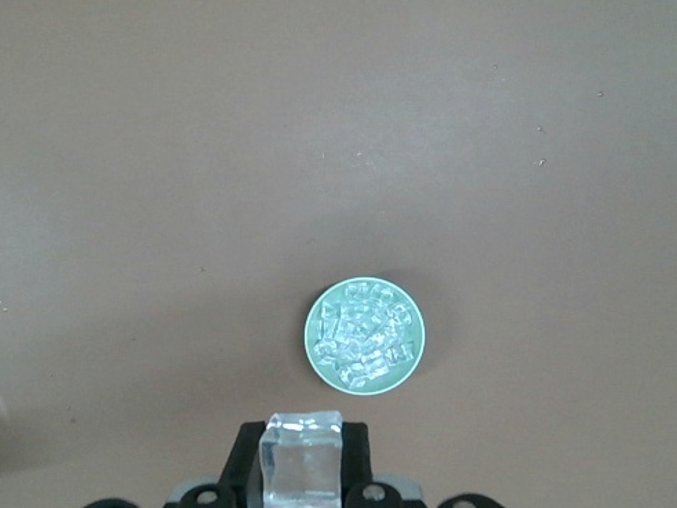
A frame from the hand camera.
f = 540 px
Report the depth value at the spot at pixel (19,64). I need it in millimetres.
613 mm
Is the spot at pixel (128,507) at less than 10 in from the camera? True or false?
True
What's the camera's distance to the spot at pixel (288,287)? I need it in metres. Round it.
0.64 m
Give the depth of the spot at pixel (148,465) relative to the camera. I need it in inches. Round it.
26 in
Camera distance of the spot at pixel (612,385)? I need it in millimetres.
649 mm
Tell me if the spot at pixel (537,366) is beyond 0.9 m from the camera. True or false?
False
